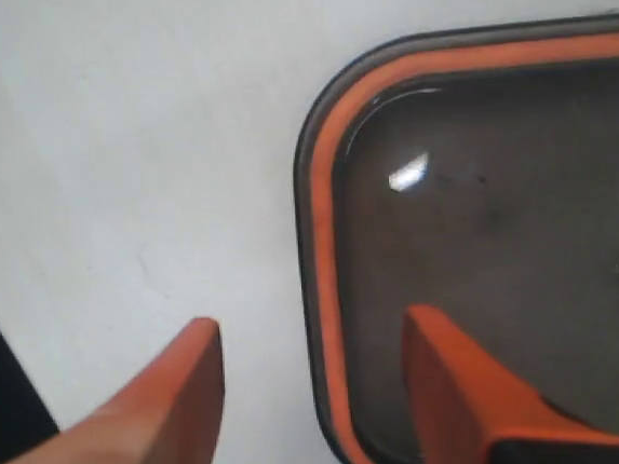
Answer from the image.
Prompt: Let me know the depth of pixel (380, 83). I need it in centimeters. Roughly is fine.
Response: Estimated at 16 cm.

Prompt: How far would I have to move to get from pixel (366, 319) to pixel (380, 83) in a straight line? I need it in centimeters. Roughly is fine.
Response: Around 8 cm.

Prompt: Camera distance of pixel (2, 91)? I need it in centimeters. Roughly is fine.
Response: Maybe 17 cm.

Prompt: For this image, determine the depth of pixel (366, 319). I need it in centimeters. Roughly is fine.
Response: The camera is 18 cm from pixel (366, 319).

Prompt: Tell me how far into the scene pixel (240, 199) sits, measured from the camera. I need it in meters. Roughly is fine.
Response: 0.17 m, roughly.

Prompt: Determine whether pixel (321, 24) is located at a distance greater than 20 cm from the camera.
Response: no

